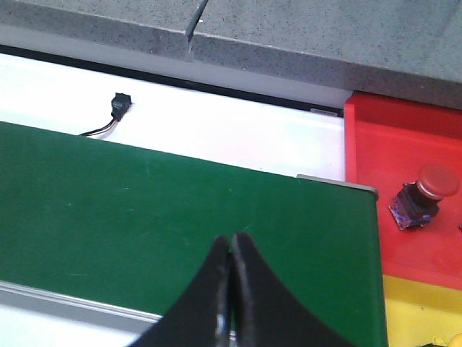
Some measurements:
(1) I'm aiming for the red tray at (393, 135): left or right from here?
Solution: Compared with the jaws, the red tray at (393, 135) is off to the right.
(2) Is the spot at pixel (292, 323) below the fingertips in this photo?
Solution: Yes.
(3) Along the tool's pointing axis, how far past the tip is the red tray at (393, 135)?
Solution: The along-axis distance from the fingertips to the red tray at (393, 135) works out to 36.4 cm.
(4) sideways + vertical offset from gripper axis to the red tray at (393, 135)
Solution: The sideways and vertical offset from the gripper's axis to the red tray at (393, 135) is 22.2 cm to the right and 6.0 cm down.
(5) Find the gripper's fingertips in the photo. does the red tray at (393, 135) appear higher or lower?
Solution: The red tray at (393, 135) is higher in the photo.
